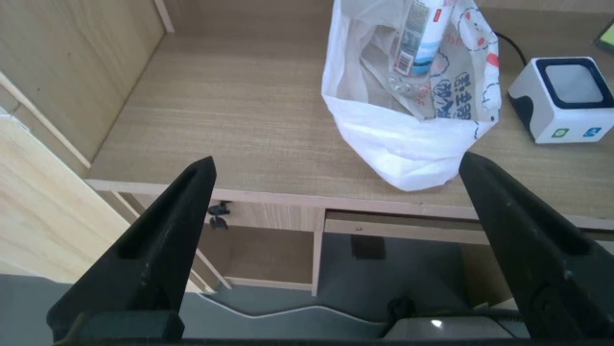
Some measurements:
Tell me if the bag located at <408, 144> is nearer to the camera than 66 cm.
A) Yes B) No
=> A) Yes
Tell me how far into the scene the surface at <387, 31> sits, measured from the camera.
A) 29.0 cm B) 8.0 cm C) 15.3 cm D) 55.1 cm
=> D) 55.1 cm
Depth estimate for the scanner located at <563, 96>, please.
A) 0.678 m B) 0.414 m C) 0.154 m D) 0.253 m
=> B) 0.414 m
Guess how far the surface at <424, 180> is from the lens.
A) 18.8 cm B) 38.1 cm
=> B) 38.1 cm
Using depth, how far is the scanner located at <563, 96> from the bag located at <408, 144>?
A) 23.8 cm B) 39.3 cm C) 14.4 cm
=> A) 23.8 cm
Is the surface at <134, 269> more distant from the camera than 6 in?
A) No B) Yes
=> A) No
